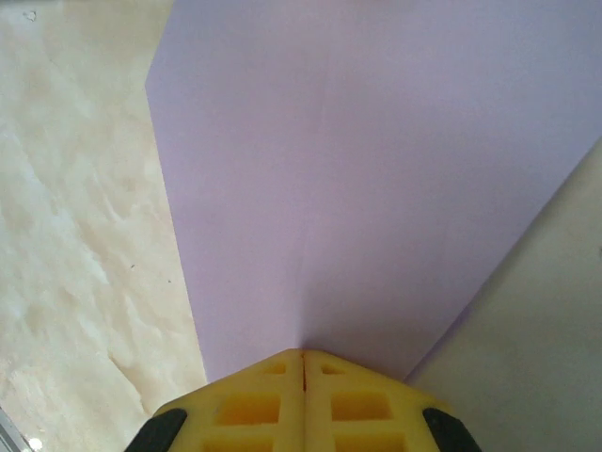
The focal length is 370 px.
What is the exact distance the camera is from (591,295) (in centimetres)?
6.5

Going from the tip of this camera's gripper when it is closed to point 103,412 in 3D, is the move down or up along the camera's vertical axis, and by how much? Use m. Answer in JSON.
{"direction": "down", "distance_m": 0.034}

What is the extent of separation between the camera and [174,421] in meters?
0.06

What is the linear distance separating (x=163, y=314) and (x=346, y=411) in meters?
0.07

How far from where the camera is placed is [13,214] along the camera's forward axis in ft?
0.49

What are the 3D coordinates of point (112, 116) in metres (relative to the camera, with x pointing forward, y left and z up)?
(0.114, 0.059, 0.035)

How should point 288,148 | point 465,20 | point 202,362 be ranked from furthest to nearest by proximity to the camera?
1. point 202,362
2. point 288,148
3. point 465,20

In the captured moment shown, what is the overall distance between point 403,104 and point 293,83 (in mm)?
26

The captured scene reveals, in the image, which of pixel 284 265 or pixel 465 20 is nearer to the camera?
pixel 465 20

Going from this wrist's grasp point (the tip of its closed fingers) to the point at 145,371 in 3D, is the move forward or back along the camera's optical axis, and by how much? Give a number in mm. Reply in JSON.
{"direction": "forward", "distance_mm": 31}

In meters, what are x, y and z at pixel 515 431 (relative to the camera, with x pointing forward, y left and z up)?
(0.073, -0.043, -0.040)

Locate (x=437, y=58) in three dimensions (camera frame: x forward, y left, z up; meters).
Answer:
(0.069, -0.026, 0.032)

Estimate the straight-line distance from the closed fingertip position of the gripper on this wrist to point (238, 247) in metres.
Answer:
0.04

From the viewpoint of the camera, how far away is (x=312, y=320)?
91 mm

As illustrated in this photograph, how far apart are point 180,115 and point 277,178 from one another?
35 mm

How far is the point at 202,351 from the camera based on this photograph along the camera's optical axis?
0.11 m

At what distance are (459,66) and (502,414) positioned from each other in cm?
6.9

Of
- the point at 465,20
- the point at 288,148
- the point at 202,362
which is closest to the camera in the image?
the point at 465,20

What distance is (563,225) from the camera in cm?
6.5

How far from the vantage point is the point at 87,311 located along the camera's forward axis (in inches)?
5.28

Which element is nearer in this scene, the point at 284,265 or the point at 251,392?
the point at 251,392

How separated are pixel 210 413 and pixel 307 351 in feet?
0.10

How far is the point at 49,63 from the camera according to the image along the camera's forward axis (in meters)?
0.12

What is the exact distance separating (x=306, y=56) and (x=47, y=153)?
0.11m

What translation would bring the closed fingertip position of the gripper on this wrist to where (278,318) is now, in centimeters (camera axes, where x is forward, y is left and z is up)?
(0.2, 0.6, 1.2)

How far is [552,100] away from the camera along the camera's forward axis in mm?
63
